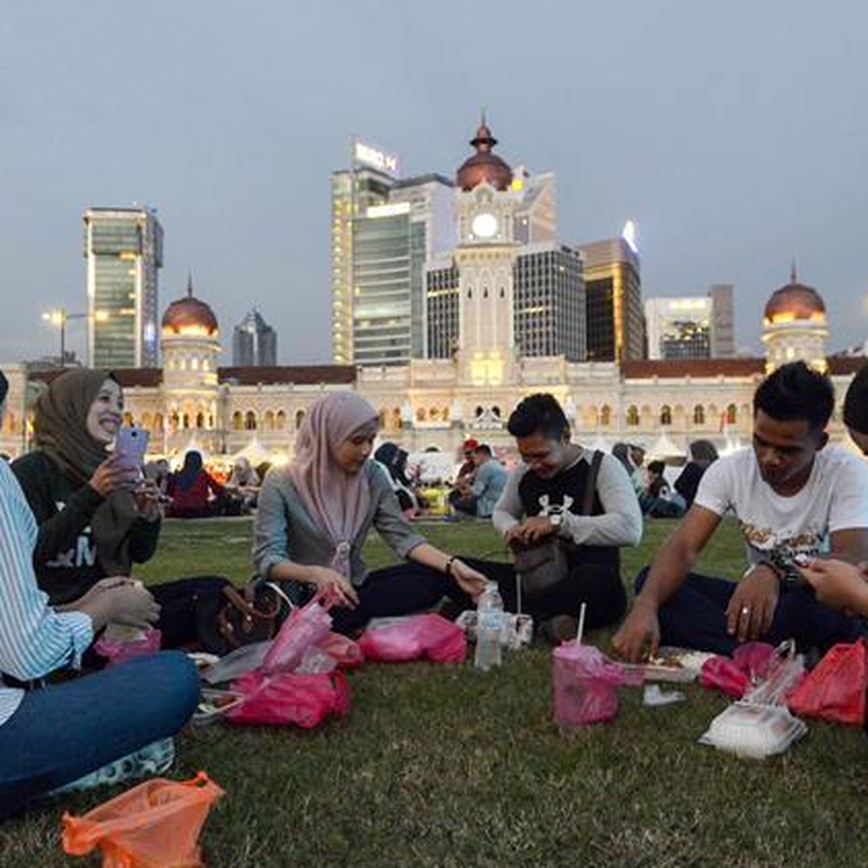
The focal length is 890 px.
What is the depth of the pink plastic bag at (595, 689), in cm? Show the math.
Edge pixels: (550, 683), (639, 683)
Real size ≈ 30.6 cm
Apparent size = 639 - 550 = 89 px
Distance = focal length × real size / apparent size = 890 × 30.6 / 89 = 306.0 cm
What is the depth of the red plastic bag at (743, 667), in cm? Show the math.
Edge pixels: (712, 690), (766, 643)
Real size ≈ 29.5 cm
Apparent size = √((766 - 712)² + (690 - 643)²) = 72 px
Distance = focal length × real size / apparent size = 890 × 29.5 / 72 = 364.7 cm
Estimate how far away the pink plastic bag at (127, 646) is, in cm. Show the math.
Edge pixels: (93, 645), (161, 645)
Real size ≈ 28.4 cm
Apparent size = 161 - 93 = 68 px
Distance = focal length × real size / apparent size = 890 × 28.4 / 68 = 371.7 cm
